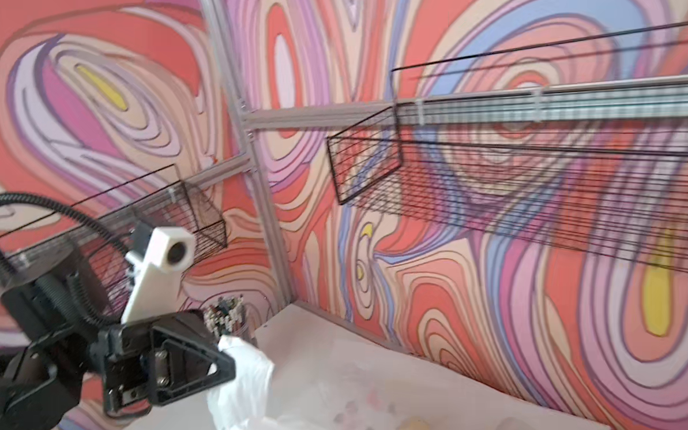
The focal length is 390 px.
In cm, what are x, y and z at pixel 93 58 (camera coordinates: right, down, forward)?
(-45.1, -26.0, 68.1)

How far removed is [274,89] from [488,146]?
1.474 ft

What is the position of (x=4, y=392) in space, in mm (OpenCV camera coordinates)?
(-298, 144, 293)

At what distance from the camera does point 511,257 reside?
2.025 ft

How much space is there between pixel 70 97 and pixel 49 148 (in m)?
0.091

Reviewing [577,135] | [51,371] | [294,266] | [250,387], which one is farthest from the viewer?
[294,266]

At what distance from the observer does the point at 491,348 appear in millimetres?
690

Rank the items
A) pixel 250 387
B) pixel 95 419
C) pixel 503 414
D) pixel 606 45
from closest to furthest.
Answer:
pixel 250 387
pixel 606 45
pixel 503 414
pixel 95 419

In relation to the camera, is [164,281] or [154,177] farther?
[154,177]

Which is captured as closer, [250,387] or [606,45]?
[250,387]

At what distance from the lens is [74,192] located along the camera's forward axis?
2.207 ft

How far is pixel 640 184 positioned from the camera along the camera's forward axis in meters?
0.484

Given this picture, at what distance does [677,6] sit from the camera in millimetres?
424

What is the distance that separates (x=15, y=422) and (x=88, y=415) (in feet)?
1.733

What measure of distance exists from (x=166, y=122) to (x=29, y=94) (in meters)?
0.235

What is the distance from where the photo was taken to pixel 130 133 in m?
0.737

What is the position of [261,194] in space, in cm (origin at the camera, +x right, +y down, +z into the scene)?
(-21.1, -4.4, 96.0)

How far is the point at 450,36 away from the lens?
22.35 inches

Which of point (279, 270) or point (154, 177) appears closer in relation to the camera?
point (154, 177)

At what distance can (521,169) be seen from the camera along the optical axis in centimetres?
56.6

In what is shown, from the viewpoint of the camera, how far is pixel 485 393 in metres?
0.665

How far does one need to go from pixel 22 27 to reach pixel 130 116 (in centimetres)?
19.5

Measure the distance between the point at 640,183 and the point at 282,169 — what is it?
64.6 centimetres
